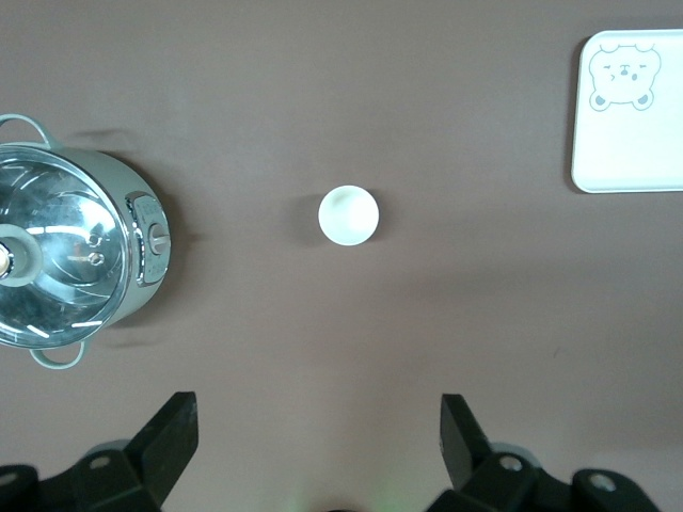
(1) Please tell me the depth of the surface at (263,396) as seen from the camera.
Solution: around 0.665 m
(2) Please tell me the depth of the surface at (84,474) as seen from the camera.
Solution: around 0.103 m
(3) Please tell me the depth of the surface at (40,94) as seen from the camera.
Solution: around 0.573 m
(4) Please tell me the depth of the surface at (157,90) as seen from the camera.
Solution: around 0.576 m
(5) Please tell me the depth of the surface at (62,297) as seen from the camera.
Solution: around 0.556 m
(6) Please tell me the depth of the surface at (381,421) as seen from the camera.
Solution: around 0.678 m
